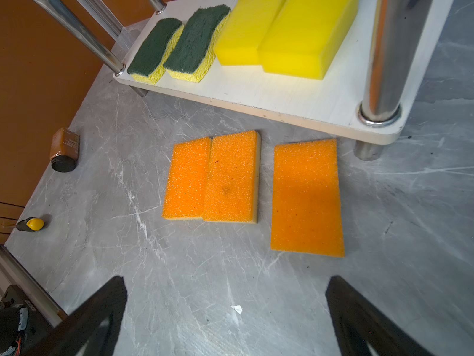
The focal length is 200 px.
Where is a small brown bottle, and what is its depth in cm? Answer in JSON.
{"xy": [64, 150], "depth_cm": 47.4}
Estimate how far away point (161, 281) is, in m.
0.274
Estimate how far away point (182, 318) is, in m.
0.243
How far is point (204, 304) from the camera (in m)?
0.238
